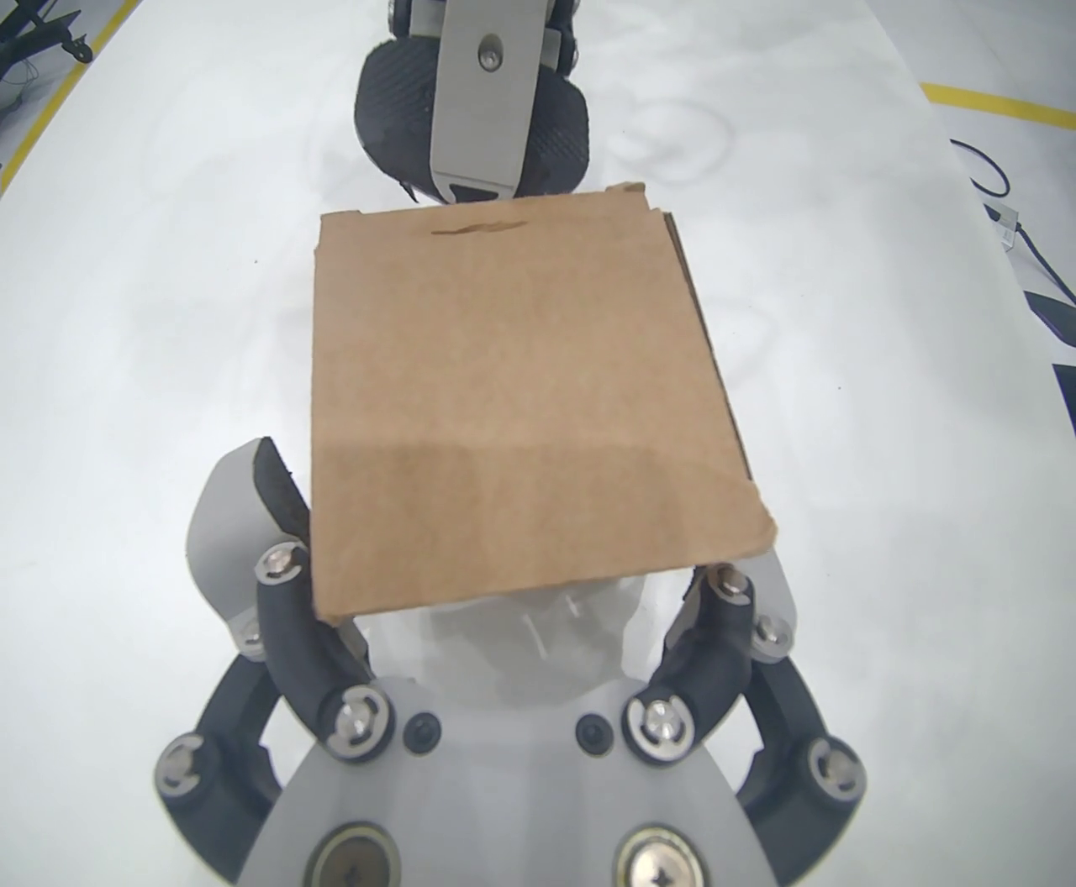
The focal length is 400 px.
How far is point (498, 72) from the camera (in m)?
0.078
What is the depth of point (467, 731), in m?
0.057
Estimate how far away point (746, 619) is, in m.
0.077
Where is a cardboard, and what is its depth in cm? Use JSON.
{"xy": [521, 405], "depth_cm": 7.7}
